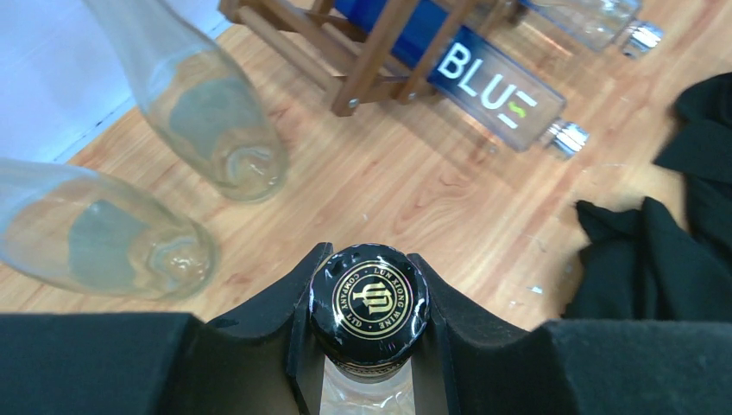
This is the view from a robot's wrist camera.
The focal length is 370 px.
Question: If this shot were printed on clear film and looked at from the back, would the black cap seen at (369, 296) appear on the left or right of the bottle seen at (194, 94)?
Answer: Left

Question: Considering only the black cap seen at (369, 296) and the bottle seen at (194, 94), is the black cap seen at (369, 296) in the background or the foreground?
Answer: The foreground

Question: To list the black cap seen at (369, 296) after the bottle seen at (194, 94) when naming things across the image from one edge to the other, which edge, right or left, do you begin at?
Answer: Left

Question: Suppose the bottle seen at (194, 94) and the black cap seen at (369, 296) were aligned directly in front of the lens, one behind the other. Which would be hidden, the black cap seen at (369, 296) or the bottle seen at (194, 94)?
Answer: The bottle

